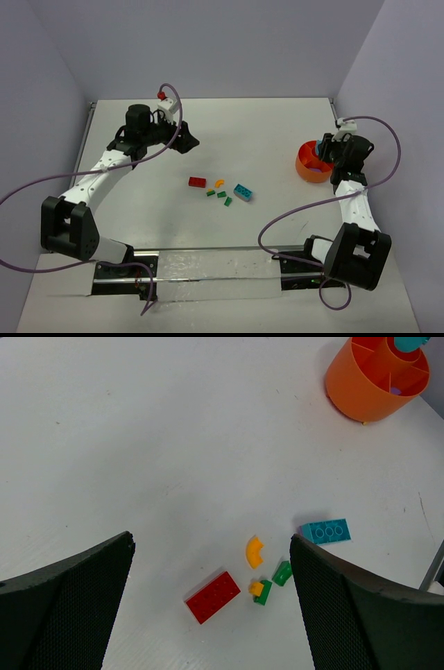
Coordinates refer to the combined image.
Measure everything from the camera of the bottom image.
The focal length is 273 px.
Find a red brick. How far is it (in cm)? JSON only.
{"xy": [213, 597], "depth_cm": 33.0}
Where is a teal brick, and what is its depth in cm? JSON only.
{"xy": [326, 532], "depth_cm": 38.0}
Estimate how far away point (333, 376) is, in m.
0.467
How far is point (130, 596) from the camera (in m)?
0.322
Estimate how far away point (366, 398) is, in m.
0.438
